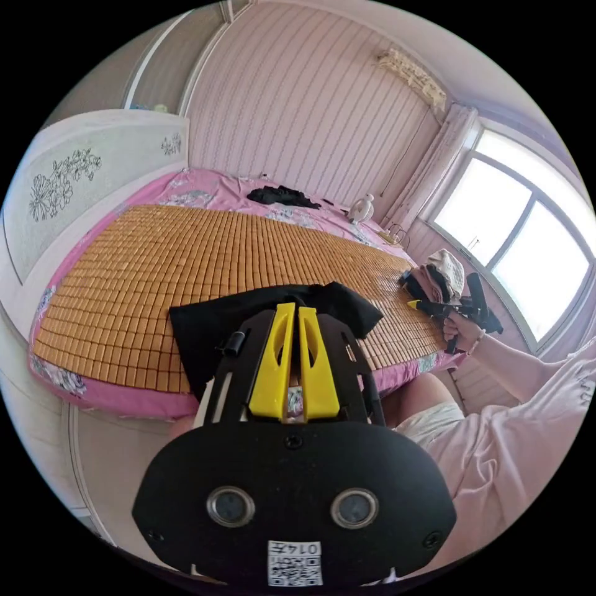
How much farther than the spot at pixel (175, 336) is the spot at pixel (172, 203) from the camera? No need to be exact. It's 47 cm deeper.
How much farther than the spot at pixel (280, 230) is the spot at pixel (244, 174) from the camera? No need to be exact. It's 82 cm deeper.
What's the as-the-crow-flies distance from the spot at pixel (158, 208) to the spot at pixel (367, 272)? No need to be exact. I'd say 137 cm.
